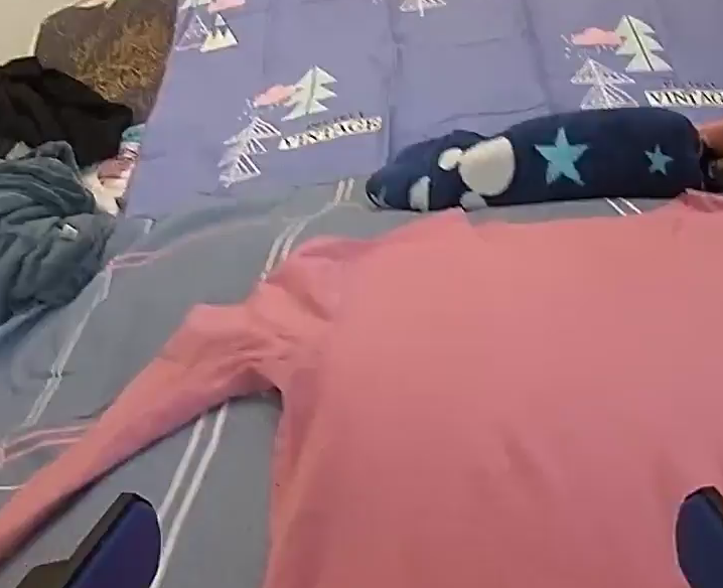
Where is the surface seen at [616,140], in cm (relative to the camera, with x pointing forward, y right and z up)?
(53.8, 23.7, 14.7)

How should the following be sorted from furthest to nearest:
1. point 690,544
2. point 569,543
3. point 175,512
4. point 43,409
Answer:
point 43,409, point 175,512, point 569,543, point 690,544

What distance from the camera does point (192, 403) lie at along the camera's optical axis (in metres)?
0.352

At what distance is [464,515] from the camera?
236 mm

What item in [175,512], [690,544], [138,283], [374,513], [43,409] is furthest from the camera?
[138,283]

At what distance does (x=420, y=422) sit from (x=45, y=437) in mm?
373

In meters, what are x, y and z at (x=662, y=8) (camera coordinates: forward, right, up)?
(0.959, 0.538, 0.536)

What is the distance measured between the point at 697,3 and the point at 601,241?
84.7 centimetres

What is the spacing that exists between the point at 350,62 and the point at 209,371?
86.6 centimetres

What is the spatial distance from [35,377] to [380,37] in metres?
0.838

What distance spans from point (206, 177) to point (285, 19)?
439 millimetres

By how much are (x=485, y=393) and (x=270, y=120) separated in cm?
85.8

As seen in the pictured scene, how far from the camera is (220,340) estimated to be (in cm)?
39.4

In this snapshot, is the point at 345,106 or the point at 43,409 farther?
the point at 345,106

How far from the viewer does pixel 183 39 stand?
124.9 cm

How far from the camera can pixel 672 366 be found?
0.954 ft

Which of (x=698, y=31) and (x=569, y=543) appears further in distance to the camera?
(x=698, y=31)

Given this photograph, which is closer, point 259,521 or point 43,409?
point 259,521

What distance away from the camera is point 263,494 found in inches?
11.02

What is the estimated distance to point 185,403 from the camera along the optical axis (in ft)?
1.156

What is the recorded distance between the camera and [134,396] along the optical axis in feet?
1.314

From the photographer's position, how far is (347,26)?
113.7 centimetres

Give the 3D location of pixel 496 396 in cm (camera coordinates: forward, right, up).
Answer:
(30.0, 6.7, -5.1)
